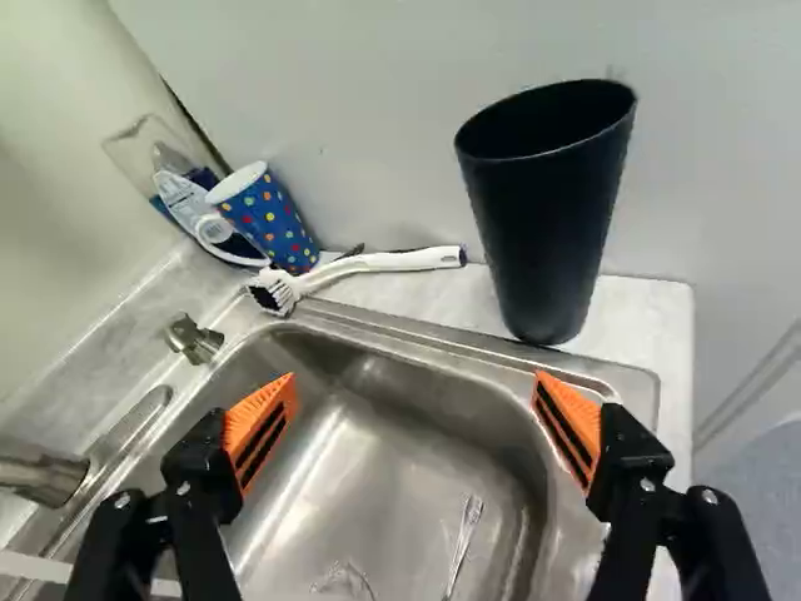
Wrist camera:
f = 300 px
> Is the blue dotted paper cup @ column 252, row 199's width bigger than 7 in? Format: JSON
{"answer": false}
> please estimate depth for the sink basin @ column 416, row 422
I need it in inches. Format: JSON
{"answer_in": 17.0}
> hey which is further back, the blue dotted paper cup @ column 252, row 199 or the tall black cup @ column 541, row 155
Format: JSON
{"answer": "blue dotted paper cup"}
> Camera-to-white brush @ column 277, row 291 range in inches? Format: JSON
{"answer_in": 14.8}
> Let me check the distance from the blue dotted paper cup @ column 252, row 199 to the tall black cup @ column 541, row 155. I need it in inches. Format: JSON
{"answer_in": 13.5}
